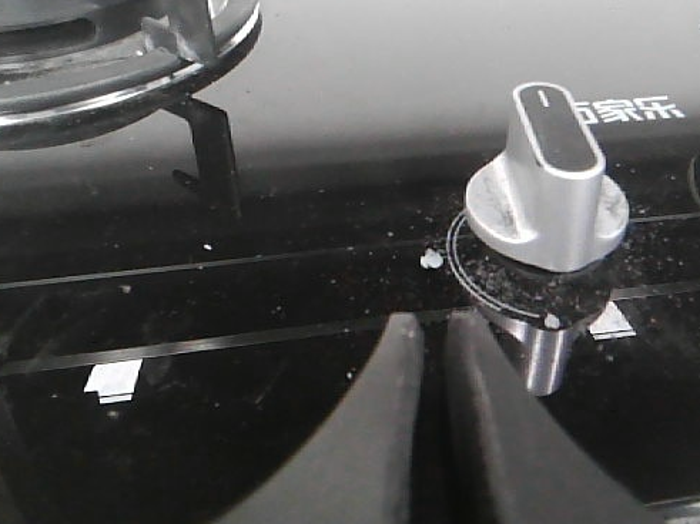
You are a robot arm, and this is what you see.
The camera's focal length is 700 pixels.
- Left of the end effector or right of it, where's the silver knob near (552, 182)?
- right
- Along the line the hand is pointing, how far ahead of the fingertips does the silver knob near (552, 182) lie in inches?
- 2.1 in
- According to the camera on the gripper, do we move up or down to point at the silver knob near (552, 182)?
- up
